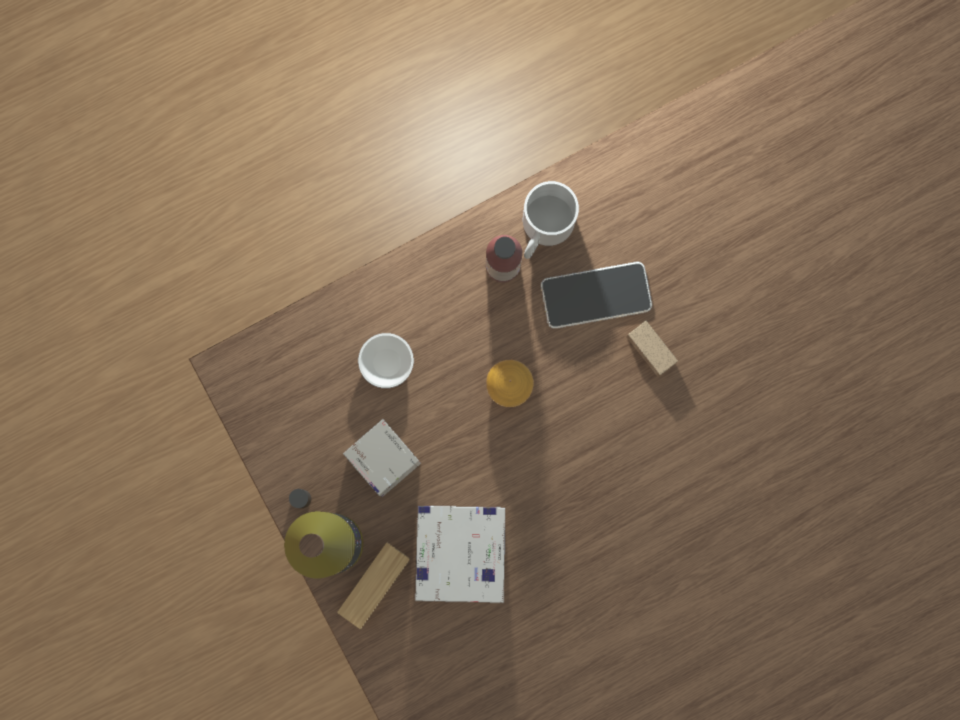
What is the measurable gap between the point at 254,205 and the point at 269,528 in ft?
2.015

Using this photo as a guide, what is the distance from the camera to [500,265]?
2.181m

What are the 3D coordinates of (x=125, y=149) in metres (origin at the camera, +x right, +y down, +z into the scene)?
(-0.680, -0.404, 2.931)

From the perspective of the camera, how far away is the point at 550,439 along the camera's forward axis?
226.8 cm

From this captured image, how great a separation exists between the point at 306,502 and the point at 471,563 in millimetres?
256

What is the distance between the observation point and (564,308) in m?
2.282

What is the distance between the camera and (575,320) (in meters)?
2.280

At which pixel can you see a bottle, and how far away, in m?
(323, 544), 1.951 m

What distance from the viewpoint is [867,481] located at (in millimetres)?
2263

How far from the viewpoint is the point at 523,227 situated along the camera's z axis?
2304mm

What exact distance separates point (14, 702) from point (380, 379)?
107.9 cm

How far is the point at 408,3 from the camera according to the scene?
2964 millimetres

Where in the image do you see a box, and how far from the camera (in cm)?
(382, 458), 218.1 cm

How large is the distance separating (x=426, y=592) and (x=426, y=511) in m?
0.114

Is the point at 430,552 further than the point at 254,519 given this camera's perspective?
No

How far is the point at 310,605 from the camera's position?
9.302 ft

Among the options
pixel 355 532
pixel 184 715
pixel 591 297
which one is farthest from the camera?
pixel 184 715

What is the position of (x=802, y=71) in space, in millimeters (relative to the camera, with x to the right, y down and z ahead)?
(492, -440, 2332)

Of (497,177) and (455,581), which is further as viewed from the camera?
(497,177)
